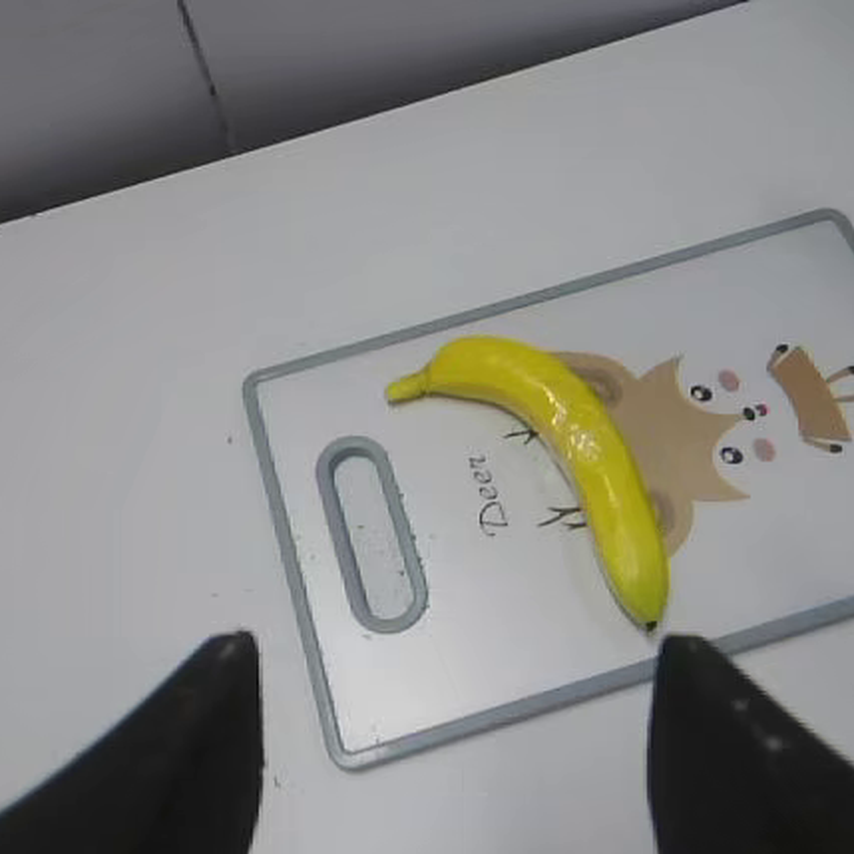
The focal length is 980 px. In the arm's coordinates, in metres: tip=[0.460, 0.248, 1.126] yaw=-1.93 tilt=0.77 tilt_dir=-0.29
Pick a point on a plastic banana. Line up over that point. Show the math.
Plastic banana: pixel (576, 454)
Where the gripper would land: (489, 826)
Offset right in the picture ≈ 0.046 m
Offset up in the picture ≈ 0.172 m
Picture right, in the arm's axes = (cos(yaw), sin(yaw)) = (cos(-1.93), sin(-1.93)) = (-0.352, -0.936)
Picture up, in the arm's axes = (-sin(yaw), cos(yaw)) = (0.936, -0.352)
Move = offset right * picture right + offset up * picture up = 0.046 * (-0.352, -0.936) + 0.172 * (0.936, -0.352) = (0.145, -0.104) m
Goal = tip + move = (0.460, 0.248) + (0.145, -0.104) = (0.605, 0.144) m
Length of the move = sqrt(0.145^2 + (-0.104)^2) = 0.178 m
Lined up to begin with (within 0.02 m)? 0.178 >= 0.02, so no
